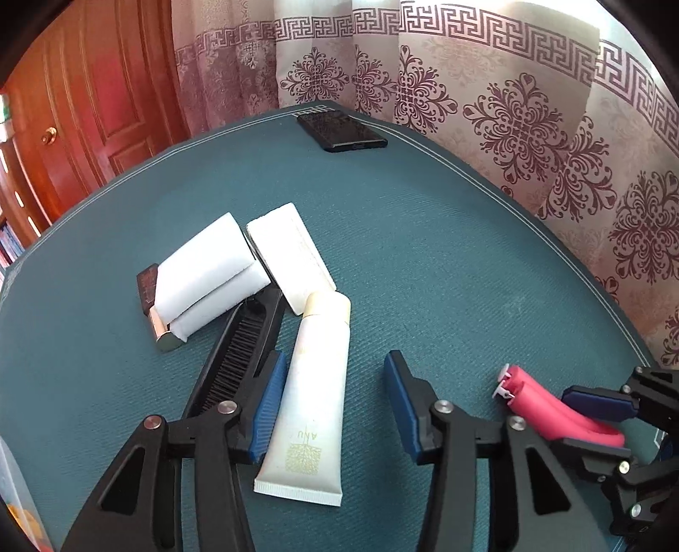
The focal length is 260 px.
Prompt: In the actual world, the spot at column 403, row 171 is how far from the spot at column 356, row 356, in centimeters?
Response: around 19.9cm

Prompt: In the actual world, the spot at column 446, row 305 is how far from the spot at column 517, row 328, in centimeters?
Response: around 5.4cm

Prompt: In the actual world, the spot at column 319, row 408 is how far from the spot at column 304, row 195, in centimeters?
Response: around 17.6cm

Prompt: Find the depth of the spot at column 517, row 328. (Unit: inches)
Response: around 5.4in

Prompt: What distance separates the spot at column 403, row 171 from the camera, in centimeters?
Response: around 24.1cm

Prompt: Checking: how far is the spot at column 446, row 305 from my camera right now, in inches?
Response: around 5.9in

